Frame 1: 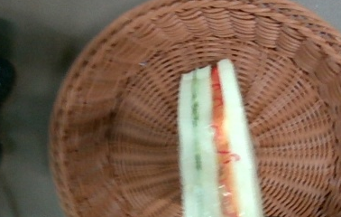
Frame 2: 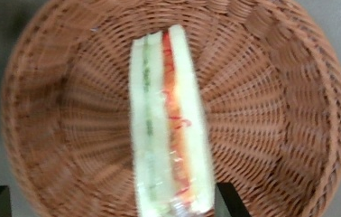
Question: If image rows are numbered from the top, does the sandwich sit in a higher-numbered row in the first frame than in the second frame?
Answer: yes

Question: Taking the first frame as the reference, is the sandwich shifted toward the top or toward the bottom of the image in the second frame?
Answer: toward the top

